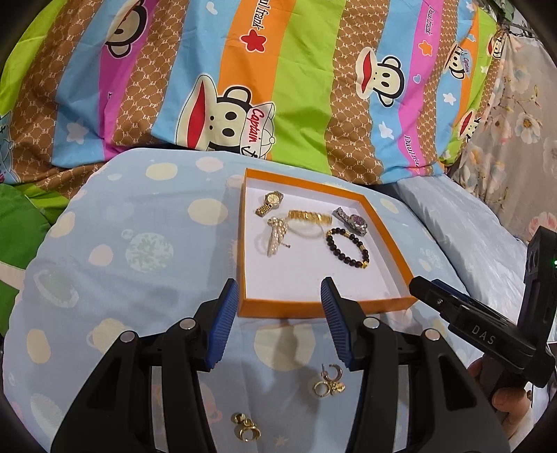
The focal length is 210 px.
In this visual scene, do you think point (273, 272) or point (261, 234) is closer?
point (273, 272)

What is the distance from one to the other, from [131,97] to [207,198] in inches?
14.36

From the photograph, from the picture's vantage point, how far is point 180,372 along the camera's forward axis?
0.166ft

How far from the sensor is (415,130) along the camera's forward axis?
59.7 cm

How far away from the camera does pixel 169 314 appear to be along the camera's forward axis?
15.1cm

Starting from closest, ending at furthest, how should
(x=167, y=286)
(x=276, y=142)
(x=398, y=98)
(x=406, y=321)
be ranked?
1. (x=167, y=286)
2. (x=406, y=321)
3. (x=276, y=142)
4. (x=398, y=98)

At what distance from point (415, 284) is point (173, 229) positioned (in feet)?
0.827

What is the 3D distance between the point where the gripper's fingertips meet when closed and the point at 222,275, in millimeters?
86

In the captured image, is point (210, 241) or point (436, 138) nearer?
point (210, 241)

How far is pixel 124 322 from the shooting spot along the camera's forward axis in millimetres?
129

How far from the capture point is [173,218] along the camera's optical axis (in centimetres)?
22.9

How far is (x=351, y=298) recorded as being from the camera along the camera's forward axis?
21.9 centimetres

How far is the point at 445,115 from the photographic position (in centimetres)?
59.4

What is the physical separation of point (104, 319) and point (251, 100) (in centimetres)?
46.5

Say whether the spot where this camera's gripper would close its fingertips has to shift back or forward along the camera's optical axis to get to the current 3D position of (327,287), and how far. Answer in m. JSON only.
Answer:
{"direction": "back", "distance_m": 0.020}

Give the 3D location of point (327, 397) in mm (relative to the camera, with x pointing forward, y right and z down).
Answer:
(132, 40, 141)

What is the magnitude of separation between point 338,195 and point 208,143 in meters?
0.278

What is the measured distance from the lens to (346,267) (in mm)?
252

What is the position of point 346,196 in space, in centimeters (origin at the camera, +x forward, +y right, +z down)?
(35.0, 11.5, -5.2)

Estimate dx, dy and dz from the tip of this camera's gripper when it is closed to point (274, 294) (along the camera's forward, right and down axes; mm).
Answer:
(67, -4, 30)

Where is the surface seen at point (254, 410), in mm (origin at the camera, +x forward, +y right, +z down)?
(114, -18, 136)

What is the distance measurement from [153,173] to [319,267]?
0.271 meters

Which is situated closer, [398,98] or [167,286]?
[167,286]

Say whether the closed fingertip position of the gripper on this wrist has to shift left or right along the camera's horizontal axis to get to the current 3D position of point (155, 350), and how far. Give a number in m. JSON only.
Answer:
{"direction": "left", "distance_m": 0.048}

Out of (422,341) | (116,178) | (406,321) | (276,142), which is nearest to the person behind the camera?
(422,341)

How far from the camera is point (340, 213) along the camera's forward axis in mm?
324

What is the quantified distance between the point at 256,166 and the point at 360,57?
48.4 cm
